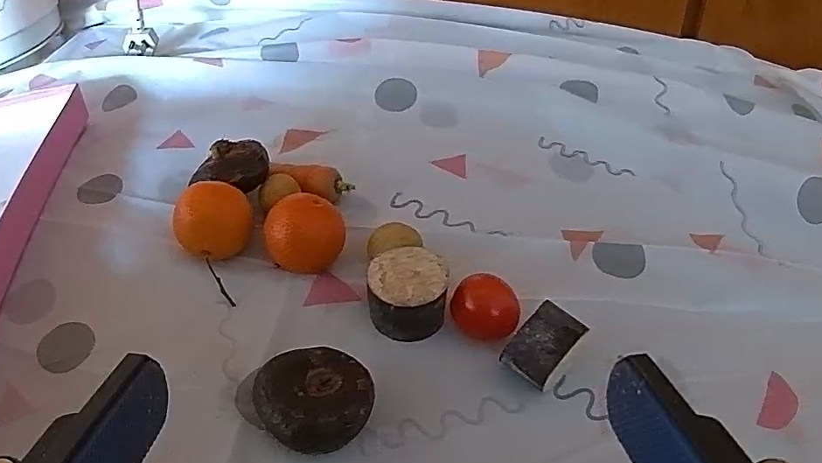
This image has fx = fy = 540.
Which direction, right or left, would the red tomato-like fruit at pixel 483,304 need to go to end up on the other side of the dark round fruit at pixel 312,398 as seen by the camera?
left
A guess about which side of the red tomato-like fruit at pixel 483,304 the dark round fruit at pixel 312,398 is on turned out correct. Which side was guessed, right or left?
left
